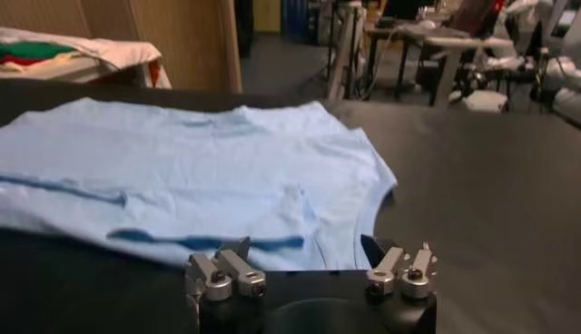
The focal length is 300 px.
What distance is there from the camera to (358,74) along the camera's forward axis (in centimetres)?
227.1

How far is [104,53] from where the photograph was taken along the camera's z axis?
1.01 m

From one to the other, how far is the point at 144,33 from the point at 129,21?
100 mm

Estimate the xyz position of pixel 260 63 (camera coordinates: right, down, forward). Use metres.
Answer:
(-0.458, -1.590, 4.339)

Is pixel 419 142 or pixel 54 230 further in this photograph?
pixel 419 142

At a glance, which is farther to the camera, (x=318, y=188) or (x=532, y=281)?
(x=318, y=188)

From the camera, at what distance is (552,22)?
1.43 meters

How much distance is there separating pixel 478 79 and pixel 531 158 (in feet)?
5.28

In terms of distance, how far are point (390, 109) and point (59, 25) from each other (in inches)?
93.06

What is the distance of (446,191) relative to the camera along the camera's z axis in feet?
1.08

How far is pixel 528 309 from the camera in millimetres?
209

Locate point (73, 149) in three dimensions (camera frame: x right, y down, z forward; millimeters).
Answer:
(-300, -32, 405)

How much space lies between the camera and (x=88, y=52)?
97.4 cm

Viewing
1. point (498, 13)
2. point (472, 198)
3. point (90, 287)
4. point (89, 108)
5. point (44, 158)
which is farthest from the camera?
point (498, 13)

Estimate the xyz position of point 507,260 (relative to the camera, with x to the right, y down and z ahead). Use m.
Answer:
(0.180, 0.074, 0.248)

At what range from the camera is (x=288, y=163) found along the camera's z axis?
37.6 centimetres

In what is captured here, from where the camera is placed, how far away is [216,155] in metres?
0.39

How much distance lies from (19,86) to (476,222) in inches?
35.61

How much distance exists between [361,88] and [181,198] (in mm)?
2171

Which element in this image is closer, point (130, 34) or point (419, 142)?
point (419, 142)

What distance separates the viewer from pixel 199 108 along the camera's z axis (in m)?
0.54

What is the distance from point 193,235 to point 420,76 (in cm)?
364.4

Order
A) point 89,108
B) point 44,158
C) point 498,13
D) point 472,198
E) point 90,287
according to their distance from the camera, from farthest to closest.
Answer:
point 498,13 > point 89,108 > point 44,158 > point 472,198 > point 90,287
